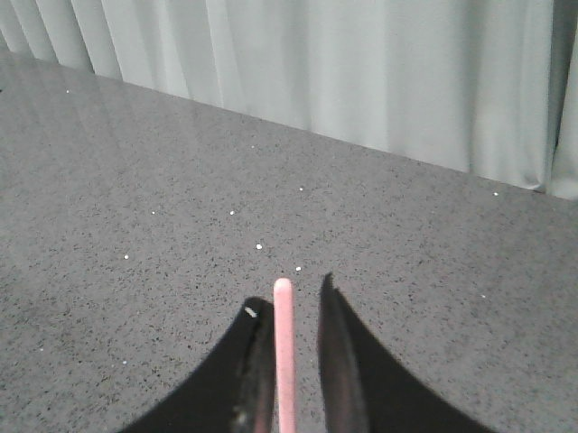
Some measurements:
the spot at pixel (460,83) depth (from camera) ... 21 inches.
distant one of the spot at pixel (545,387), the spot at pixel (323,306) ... The spot at pixel (545,387).
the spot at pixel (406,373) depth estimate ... 3 inches.
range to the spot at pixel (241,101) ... 30 inches.
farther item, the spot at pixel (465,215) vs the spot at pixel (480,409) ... The spot at pixel (465,215).
